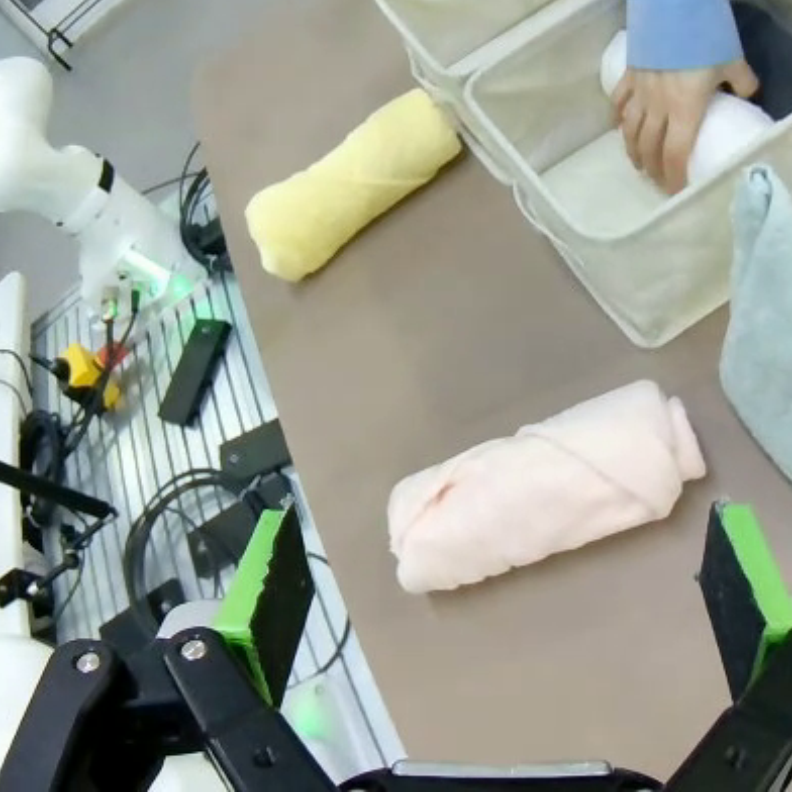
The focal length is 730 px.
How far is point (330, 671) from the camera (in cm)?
67.0
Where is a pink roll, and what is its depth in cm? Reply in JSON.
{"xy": [590, 473], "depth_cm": 44.4}
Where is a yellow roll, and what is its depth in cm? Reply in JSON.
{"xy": [302, 217], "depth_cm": 67.2}
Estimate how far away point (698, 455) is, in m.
0.46
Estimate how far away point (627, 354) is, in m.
0.56
